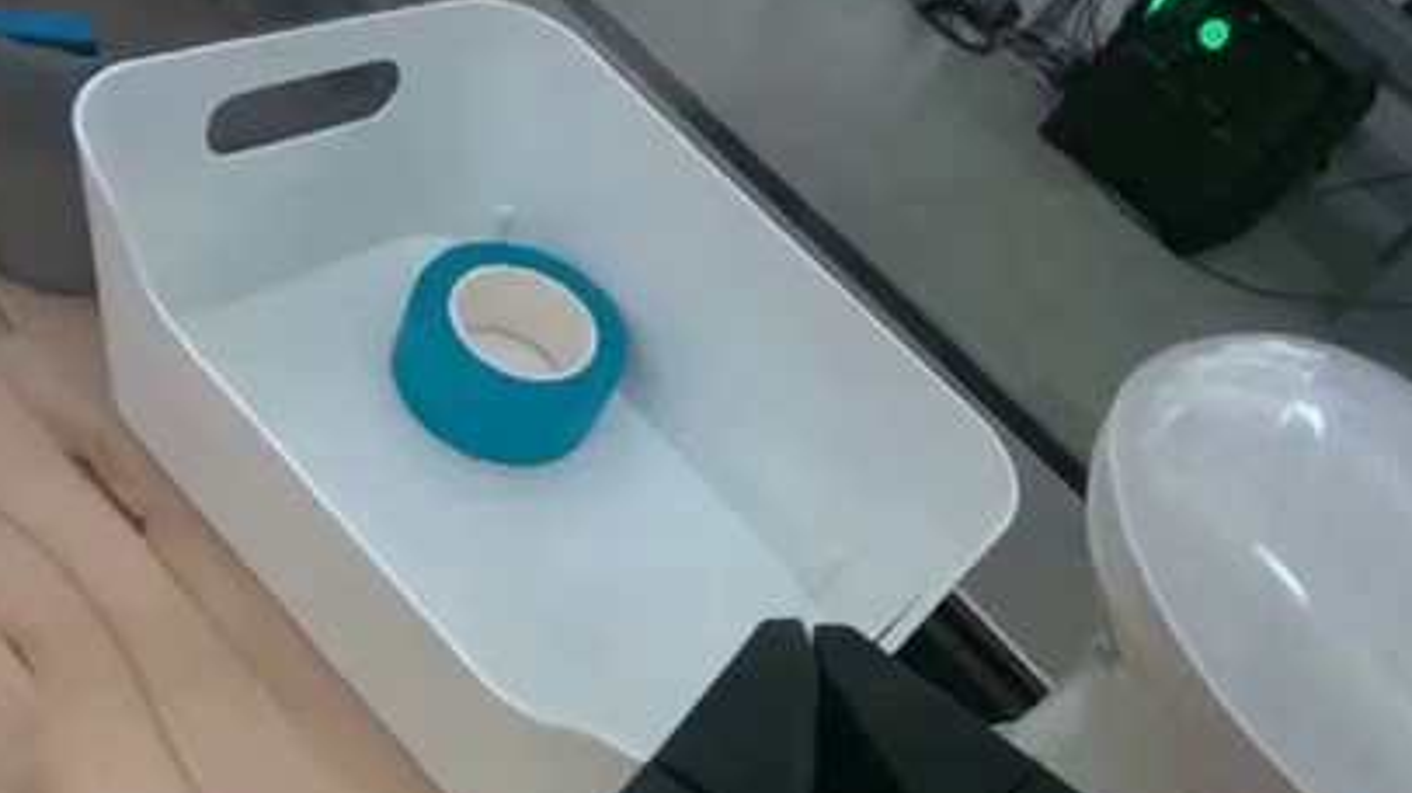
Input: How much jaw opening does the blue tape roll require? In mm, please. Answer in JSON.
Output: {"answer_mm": 59}
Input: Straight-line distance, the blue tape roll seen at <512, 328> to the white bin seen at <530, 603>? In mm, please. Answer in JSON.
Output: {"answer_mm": 78}
